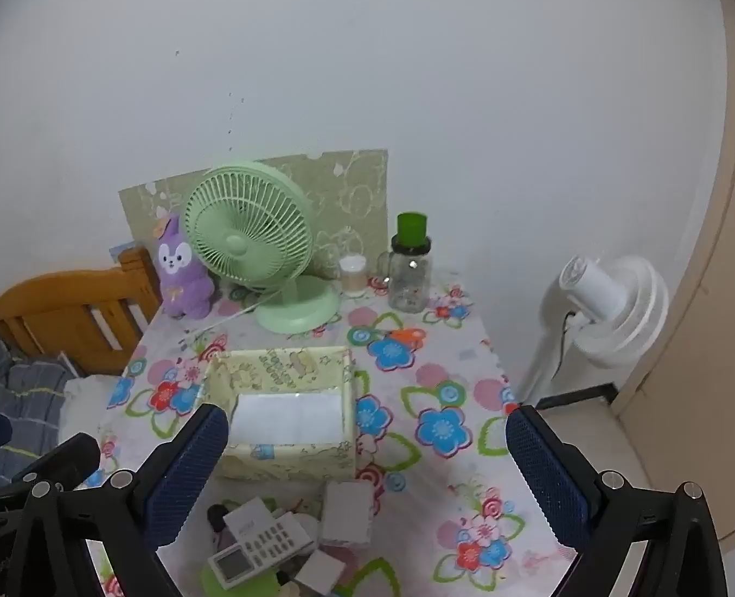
- distance from camera to the spot at (160, 506): 5.9 centimetres
- distance from camera to the spot at (418, 69): 50.4 centimetres
- distance from camera to the spot at (100, 309): 70.9 centimetres
- distance from camera to the spot at (466, 104): 54.7 centimetres
- distance from camera to the spot at (526, 312): 87.4 centimetres
- distance from camera to the spot at (471, 74): 50.9 centimetres
- the spot at (468, 131) camera range: 58.1 centimetres
- distance from the spot at (526, 312) to the spot at (418, 69): 69.1 centimetres
